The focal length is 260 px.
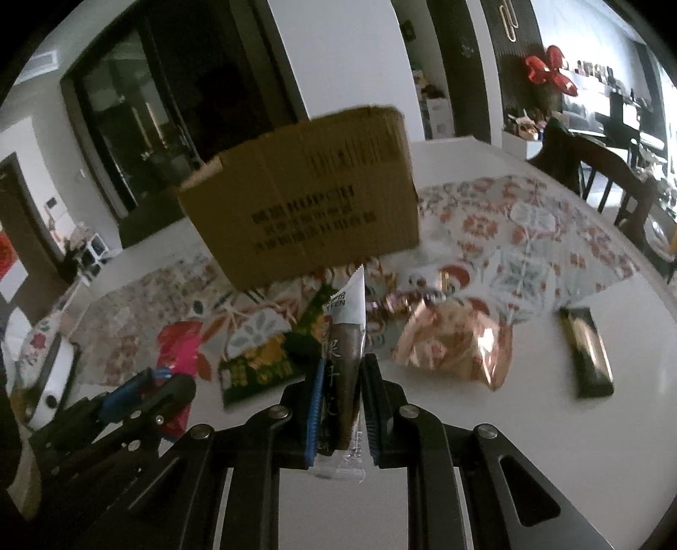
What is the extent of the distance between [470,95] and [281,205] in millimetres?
3139

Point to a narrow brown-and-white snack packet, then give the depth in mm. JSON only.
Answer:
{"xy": [345, 351], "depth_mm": 113}

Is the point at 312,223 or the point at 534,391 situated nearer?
the point at 534,391

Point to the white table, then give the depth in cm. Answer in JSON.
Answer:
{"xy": [528, 423], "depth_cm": 12.8}

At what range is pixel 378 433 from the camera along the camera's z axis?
71mm

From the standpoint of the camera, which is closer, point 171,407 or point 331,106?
point 171,407

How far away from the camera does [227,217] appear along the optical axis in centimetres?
23.6

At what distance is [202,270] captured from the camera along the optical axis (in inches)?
15.43

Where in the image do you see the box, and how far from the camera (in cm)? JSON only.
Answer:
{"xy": [305, 211], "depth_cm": 24.2}

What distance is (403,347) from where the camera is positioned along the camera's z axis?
178 millimetres

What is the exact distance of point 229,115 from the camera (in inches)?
47.00

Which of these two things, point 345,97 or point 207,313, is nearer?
point 207,313

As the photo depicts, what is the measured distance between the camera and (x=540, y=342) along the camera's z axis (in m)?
0.17

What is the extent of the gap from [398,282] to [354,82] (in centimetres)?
130.5

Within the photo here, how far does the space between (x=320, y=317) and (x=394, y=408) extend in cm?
14.4

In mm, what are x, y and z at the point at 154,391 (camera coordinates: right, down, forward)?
(-98, 52, 102)

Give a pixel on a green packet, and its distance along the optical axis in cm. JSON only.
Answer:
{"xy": [262, 368], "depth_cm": 20.8}

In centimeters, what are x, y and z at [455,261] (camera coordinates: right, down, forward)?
(11.9, -3.1, 25.6)

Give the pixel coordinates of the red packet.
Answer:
(180, 346)

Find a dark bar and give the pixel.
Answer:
[585,355]

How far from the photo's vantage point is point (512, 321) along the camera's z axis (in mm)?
188

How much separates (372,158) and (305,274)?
0.15m

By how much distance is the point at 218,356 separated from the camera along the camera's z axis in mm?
248
